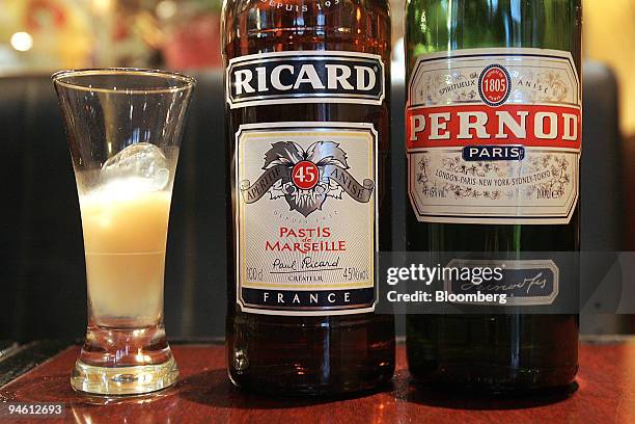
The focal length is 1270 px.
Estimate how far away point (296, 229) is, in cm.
63.7
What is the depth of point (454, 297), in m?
0.659
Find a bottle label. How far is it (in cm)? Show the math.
Position in the image: (305, 217)
Edges: (305, 313), (307, 122)
Span in the image = sqrt((307 - 305)^2 + (313 - 122)^2) = 191 px
Actual span: about 9.6 cm
Distance = focal length * actual span / span in the image = 1270 * 9.6 / 191 = 63.8 cm
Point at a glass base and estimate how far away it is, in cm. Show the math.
Position in the image: (123, 378)
Edges: (71, 380), (177, 375)
Span in the image = sqrt((177 - 71)^2 + (380 - 375)^2) = 106 px
Actual span: about 5.5 cm
Distance = focal length * actual span / span in the image = 1270 * 5.5 / 106 = 65.9 cm
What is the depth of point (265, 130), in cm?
64.2
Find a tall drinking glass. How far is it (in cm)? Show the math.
Position in the image: (125, 218)
Edges: (121, 69), (125, 393)
Span in the image = sqrt((125 - 121)^2 + (393 - 69)^2) = 324 px
Actual span: about 16.6 cm
Distance = focal length * actual span / span in the image = 1270 * 16.6 / 324 = 65.1 cm
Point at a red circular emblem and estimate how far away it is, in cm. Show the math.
Position in the image: (494, 85)
Edges: (493, 105), (496, 64)
Span in the image = sqrt((496 - 493)^2 + (105 - 64)^2) = 41 px
Actual span: about 2.0 cm
Distance = focal length * actual span / span in the image = 1270 * 2.0 / 41 = 62.0 cm
